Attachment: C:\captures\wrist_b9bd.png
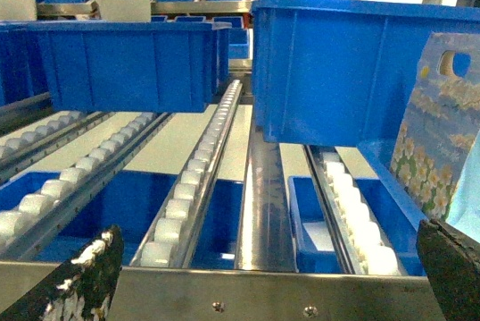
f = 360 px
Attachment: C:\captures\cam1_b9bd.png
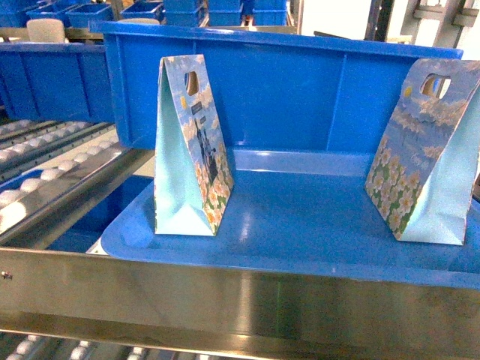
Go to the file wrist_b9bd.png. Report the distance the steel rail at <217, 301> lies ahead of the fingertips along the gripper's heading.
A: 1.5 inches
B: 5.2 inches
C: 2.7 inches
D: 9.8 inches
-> C
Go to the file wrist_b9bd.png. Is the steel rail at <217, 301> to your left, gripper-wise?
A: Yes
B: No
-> A
